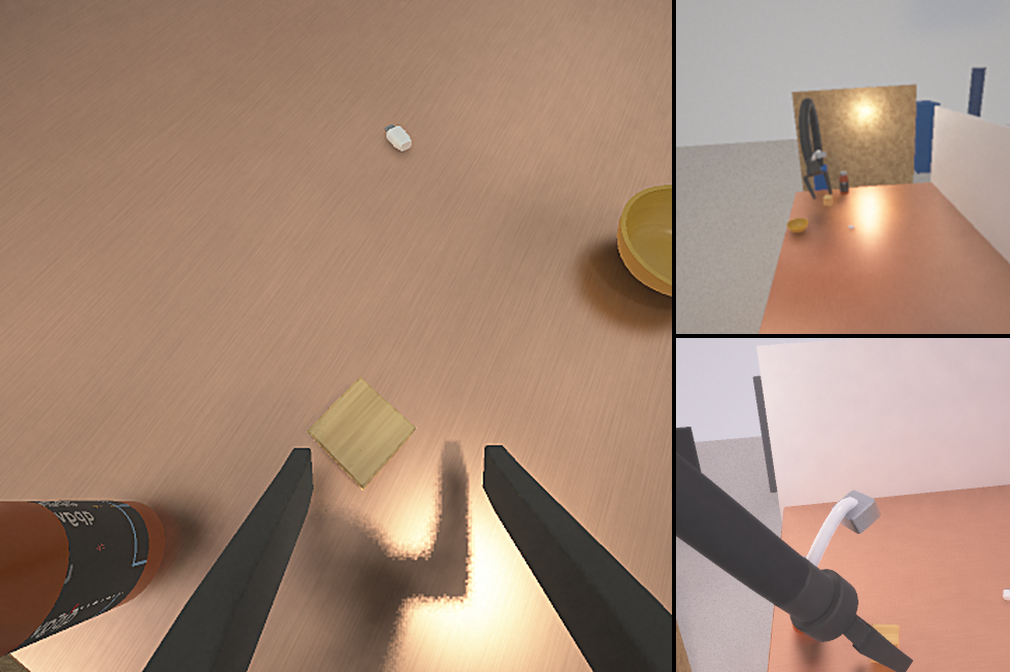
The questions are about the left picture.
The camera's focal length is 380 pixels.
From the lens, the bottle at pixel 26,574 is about 0.119 metres away.
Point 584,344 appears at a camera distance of 0.214 metres.
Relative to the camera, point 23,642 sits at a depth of 0.125 metres.
